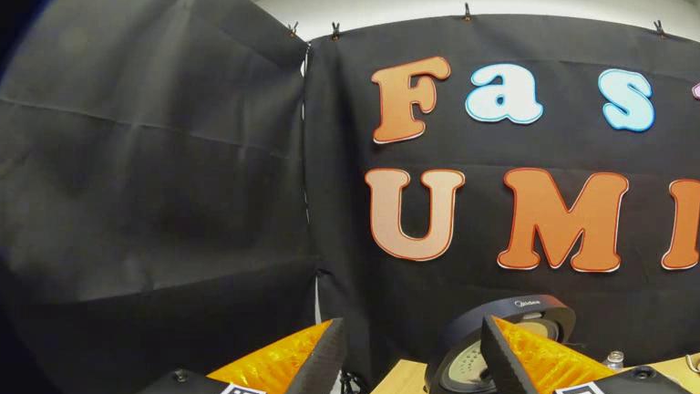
Q: How far away from the viewer does the surface at (211, 25) sit?
1: 61.5 cm
2: 110.5 cm
A: 1
Q: I'd like the distance from the camera to the surface at (187, 160).
1: 110.5 cm
2: 62.2 cm
A: 2
Q: Report the point-to-point distance between the surface at (458, 230) and the surface at (336, 342).
1: 146.0 cm
2: 294.6 cm
3: 72.4 cm
4: 594.4 cm
A: 3
Q: Let me know how far beyond the surface at (530, 347) the surface at (458, 230) sits along the viewing direction.
1: 69.0 cm
2: 42.9 cm
A: 1
Q: Is the surface at (310, 341) farther from the camera than the surface at (462, 360)?
1: No
2: Yes
A: 1
Q: Under 7.6 cm from the camera, the surface at (336, 342)?
1: No
2: Yes
A: 1
Q: In the actual world, the surface at (310, 341) is how far from the surface at (187, 160)?
1: 30.6 cm
2: 137.2 cm
3: 64.8 cm
A: 3
Q: how far is it the surface at (211, 25) to the surface at (530, 347)
1: 94.2 cm
2: 50.1 cm
A: 1
